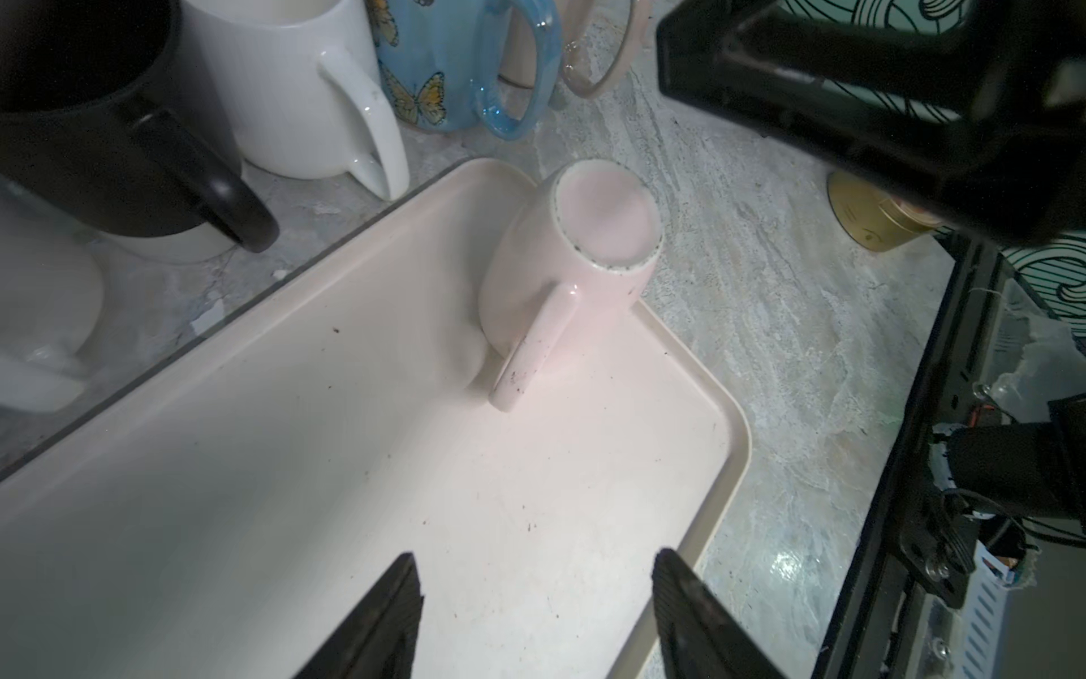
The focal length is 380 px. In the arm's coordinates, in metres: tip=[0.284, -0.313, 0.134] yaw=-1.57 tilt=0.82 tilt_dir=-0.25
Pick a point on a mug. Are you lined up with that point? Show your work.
Mug: at (564, 265)
Going straight down, the gripper lands at: (473, 525)
Gap right in the picture ≈ 0.019 m
Gap up in the picture ≈ 0.095 m
Picture right, in the arm's axes = (cos(yaw), sin(yaw)) = (cos(-1.57), sin(-1.57)) = (0.001, -1.000)
Picture up, in the arm's axes = (-sin(yaw), cos(yaw)) = (1.000, 0.001)
Move = gap right · picture right + gap up · picture up = 0.019 · (0.001, -1.000) + 0.095 · (1.000, 0.001) = (0.095, -0.019) m
Goal = tip + move = (0.284, -0.313) + (0.095, -0.019) = (0.379, -0.332) m
Distance to move = √(0.095² + (-0.019)²) = 0.097 m
Lined up (within 0.02 m)? 0.097 ≥ 0.02, so no
